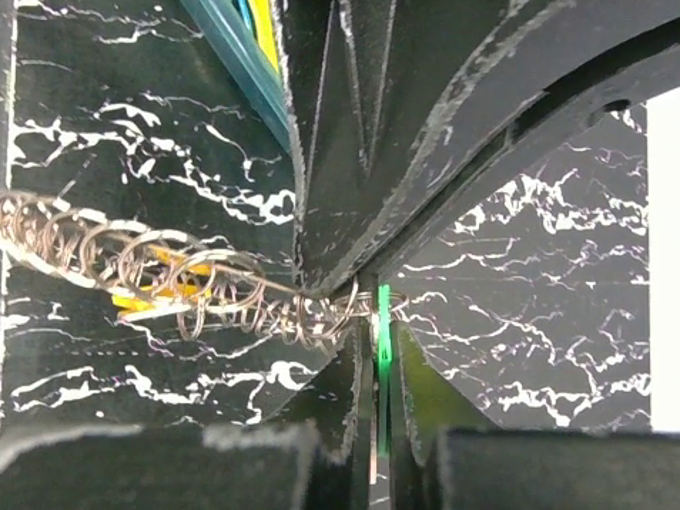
Does pixel column 560, row 104 appear deeper in the image than pixel column 220, row 103?
Answer:
no
Is the gap between the camera and pixel column 119, row 389 smaller than 200 mm?
Answer:
no
How much distance separates the camera from pixel column 93, row 352 in millimetres?
Answer:
About 364 mm.
I'd like the distance from the camera to pixel column 57, row 165. Give it in millimetres.
Answer:
It's roughly 357 mm from the lens.
Between pixel column 114, row 376 and pixel column 632, row 386, which is nearer the lens?
Answer:
Pretty sure it's pixel column 114, row 376.
